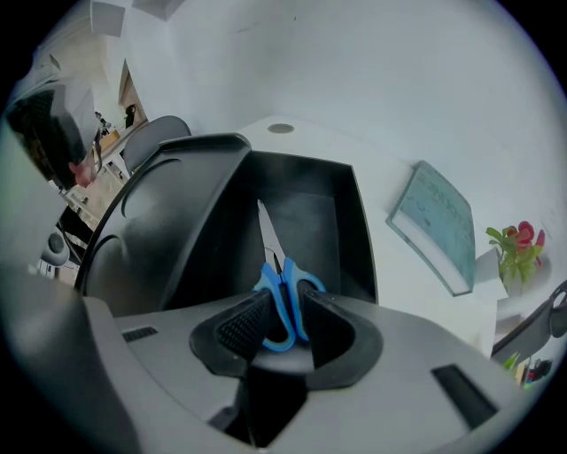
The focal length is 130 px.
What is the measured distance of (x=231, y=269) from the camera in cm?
12.2

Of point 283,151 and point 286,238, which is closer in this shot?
point 286,238

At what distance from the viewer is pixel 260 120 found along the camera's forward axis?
0.330 m

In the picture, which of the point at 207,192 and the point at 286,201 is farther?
the point at 286,201

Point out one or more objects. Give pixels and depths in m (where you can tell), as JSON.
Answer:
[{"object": "box floor", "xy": [306, 214], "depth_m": 0.156}, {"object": "blue handles", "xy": [281, 297]}]

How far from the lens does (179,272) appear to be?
0.205ft

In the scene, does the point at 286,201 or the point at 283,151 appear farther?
the point at 283,151

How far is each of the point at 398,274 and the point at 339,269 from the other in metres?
0.080

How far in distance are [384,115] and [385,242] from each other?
0.285 m

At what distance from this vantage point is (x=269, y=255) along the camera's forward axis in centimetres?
12.8

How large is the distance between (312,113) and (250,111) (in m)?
0.242

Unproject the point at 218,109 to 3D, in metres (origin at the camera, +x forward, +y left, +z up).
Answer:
(0.442, 0.296, 0.510)

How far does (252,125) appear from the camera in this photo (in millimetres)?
311

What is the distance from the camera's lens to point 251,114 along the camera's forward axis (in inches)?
15.67

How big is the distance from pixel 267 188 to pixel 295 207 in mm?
44

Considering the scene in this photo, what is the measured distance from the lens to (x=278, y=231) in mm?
144

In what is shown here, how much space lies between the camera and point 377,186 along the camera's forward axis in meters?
0.196

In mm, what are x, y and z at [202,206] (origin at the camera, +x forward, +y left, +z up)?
(85, 59, 14)
